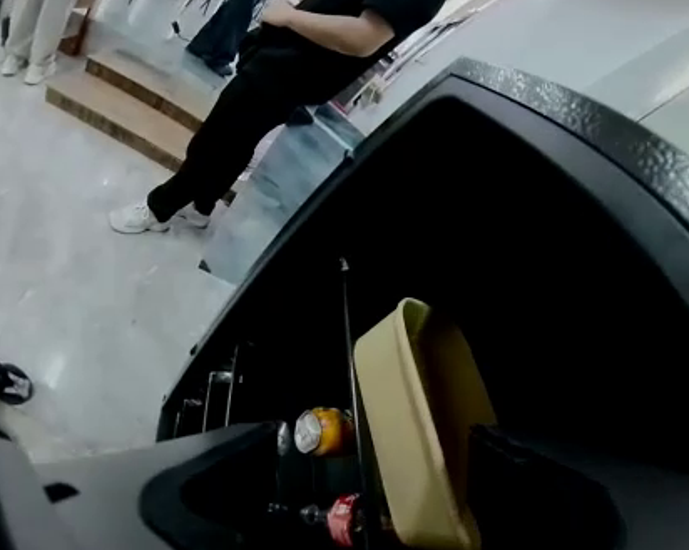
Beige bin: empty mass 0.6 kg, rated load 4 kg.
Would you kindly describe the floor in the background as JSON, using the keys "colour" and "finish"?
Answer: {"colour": "light grey", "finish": "smooth and shiny"}
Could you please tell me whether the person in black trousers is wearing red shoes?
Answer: No, white shoes
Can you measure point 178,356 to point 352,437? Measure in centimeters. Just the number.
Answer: 81.0
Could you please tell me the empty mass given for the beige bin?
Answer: The beige bin's empty mass is given as 0.6 kg.
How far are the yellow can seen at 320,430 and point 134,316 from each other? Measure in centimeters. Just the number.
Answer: 87.9
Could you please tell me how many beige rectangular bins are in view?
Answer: One bin
